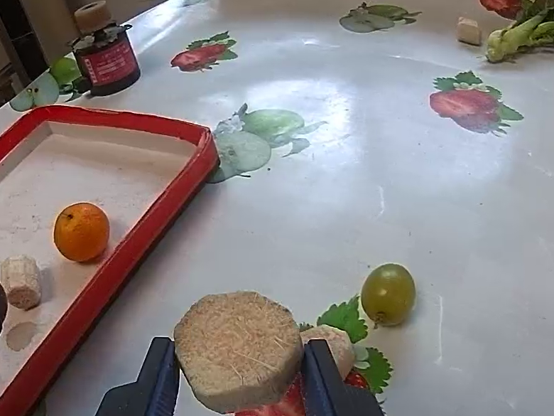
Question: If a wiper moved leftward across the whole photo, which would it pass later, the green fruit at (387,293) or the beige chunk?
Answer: The beige chunk.

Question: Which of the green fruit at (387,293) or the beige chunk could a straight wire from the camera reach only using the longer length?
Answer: The green fruit.

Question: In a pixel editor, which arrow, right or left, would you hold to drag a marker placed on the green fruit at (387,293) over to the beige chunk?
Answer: Left.

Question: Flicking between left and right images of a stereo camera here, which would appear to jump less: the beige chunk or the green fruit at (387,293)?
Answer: The green fruit.

